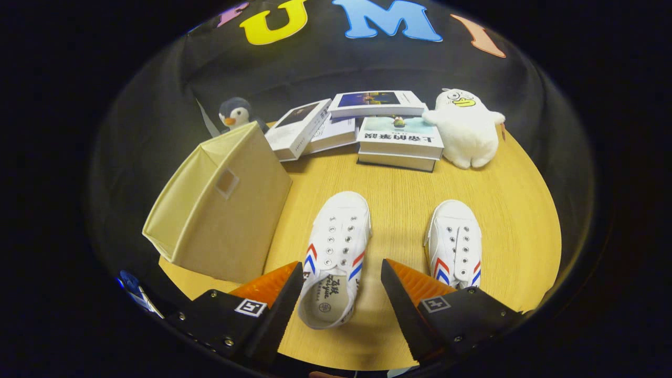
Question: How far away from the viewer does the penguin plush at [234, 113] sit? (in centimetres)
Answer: Around 36.3 cm.

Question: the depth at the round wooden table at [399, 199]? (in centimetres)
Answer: Around 30.4 cm.

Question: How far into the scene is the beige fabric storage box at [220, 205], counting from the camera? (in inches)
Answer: Around 7.2 in.

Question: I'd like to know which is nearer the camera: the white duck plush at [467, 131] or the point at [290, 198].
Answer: The white duck plush at [467, 131].

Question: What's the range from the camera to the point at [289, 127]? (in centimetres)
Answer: Around 40.7 cm.

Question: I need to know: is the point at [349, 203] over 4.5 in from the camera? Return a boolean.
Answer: True

